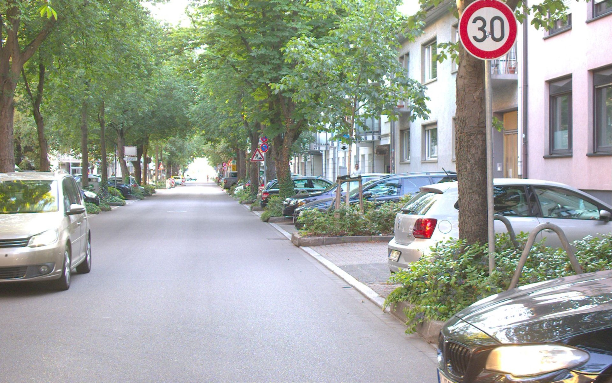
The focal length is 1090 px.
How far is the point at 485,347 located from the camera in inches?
220

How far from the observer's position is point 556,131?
27907 mm

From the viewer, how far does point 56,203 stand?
1649 centimetres

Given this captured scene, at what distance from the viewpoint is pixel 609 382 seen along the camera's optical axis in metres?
5.03

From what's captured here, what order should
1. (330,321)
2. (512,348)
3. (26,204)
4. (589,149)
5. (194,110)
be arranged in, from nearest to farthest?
(512,348) < (330,321) < (26,204) < (589,149) < (194,110)

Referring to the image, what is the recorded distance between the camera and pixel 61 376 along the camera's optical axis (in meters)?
8.29

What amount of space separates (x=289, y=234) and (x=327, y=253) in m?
7.30

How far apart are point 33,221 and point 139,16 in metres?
20.2

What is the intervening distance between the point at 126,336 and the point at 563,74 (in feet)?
62.8

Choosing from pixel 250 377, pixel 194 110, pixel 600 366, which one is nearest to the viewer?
pixel 600 366

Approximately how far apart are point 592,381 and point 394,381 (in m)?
3.37

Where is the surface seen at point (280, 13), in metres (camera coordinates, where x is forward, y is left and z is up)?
(35.00, 0.74, 5.54)

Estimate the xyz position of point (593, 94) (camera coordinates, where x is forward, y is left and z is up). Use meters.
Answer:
(25.06, -6.63, 2.11)

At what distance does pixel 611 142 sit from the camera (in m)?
24.7

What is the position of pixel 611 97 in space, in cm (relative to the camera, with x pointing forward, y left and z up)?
(2464, -695, 201)

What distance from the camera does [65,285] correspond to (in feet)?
49.9

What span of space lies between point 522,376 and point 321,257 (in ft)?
51.3

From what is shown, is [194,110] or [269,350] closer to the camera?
[269,350]

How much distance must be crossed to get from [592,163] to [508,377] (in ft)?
67.4

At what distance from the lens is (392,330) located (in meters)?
11.1

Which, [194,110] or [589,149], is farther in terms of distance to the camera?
[194,110]

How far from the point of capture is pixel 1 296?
1414 centimetres
